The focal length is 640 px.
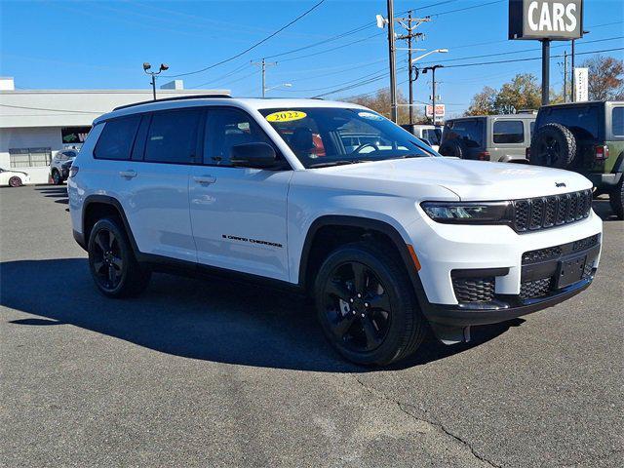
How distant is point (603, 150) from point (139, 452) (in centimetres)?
953

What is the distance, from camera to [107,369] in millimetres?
4543

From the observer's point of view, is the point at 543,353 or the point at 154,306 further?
the point at 154,306

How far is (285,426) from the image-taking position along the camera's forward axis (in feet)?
11.6

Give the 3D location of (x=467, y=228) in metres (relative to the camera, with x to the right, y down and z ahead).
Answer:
(0.93, -0.03, 3.81)

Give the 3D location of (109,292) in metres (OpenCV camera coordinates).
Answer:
(-2.09, 0.61, 6.57)

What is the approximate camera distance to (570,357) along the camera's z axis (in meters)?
4.40

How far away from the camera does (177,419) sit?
3.67 m

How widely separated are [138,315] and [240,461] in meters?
3.09

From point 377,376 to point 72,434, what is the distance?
190cm

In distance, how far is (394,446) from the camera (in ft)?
10.8

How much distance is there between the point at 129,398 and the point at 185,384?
0.37m

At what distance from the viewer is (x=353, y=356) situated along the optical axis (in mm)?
4375

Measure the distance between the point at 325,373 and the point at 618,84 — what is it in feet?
234

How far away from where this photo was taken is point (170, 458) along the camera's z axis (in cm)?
324

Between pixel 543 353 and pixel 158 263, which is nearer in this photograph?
pixel 543 353

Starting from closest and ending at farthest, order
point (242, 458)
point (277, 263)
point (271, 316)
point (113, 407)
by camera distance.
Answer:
point (242, 458), point (113, 407), point (277, 263), point (271, 316)

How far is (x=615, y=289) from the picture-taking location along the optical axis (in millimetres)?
6246

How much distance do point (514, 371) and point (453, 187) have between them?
131 centimetres

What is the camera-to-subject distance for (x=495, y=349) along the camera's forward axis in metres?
4.59

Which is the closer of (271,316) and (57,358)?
(57,358)

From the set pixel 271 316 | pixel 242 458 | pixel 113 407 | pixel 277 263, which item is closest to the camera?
pixel 242 458

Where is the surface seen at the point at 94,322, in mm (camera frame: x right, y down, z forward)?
(-1986, 804, 5789)
